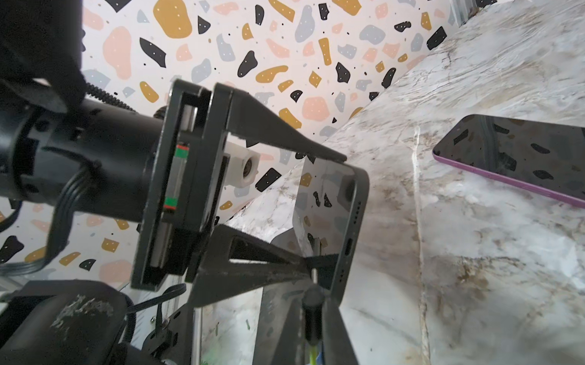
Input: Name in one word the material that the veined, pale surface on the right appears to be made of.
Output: Marble
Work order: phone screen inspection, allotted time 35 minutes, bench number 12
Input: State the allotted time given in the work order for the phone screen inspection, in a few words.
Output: 35 minutes
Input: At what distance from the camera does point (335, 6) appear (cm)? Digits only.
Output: 47.9
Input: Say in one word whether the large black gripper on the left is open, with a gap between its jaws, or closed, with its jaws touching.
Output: Open
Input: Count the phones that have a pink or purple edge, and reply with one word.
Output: One
